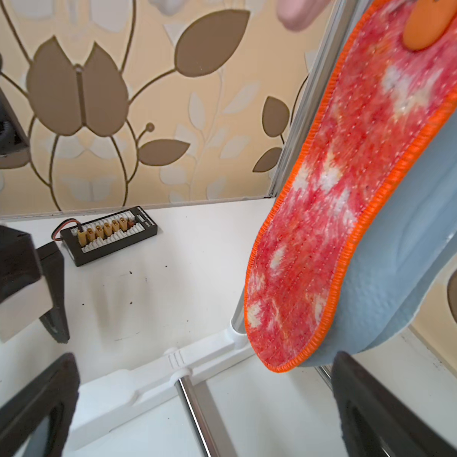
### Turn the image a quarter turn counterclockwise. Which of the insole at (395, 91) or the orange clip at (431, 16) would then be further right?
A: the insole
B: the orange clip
A

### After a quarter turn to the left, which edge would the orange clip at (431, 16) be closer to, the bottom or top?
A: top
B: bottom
A

